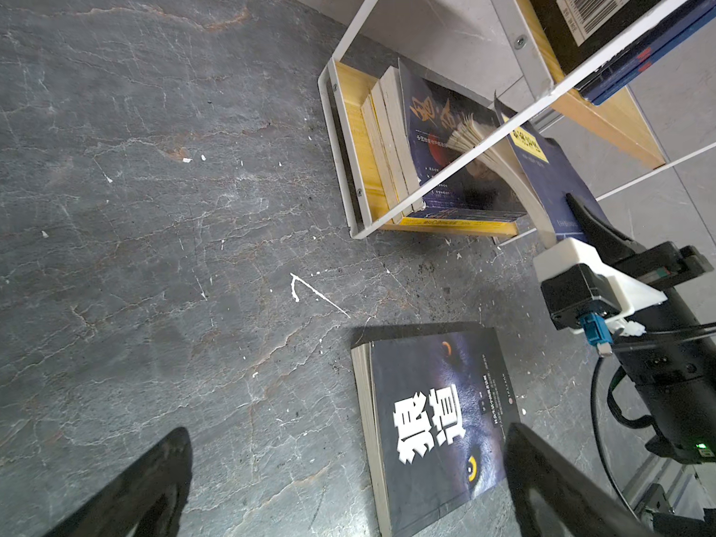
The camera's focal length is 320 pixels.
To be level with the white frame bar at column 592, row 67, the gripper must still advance 0.139 m.
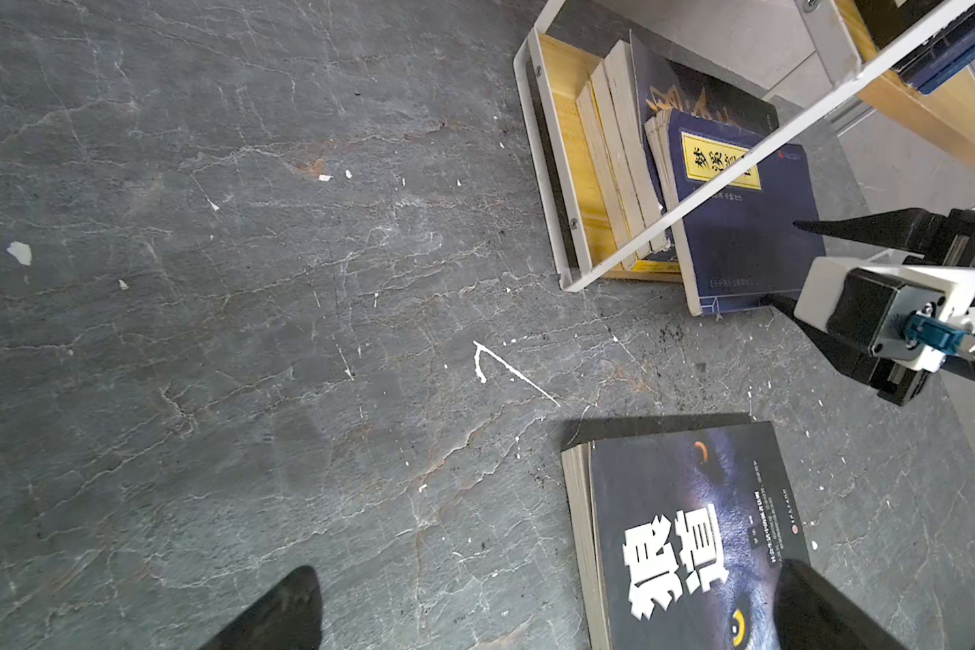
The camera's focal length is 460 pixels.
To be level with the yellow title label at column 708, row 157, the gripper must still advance 0.269 m.
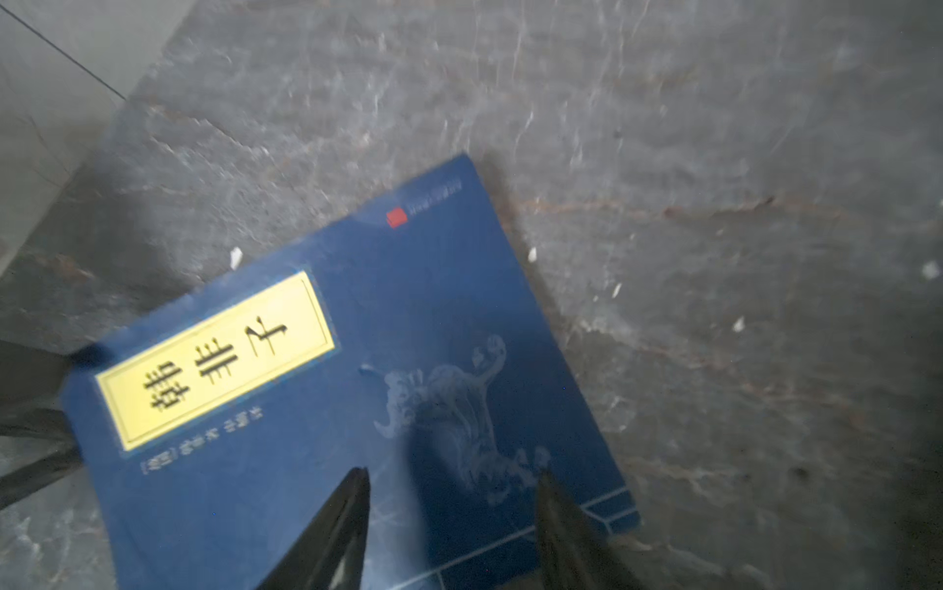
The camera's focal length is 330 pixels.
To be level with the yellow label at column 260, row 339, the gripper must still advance 0.045 m.
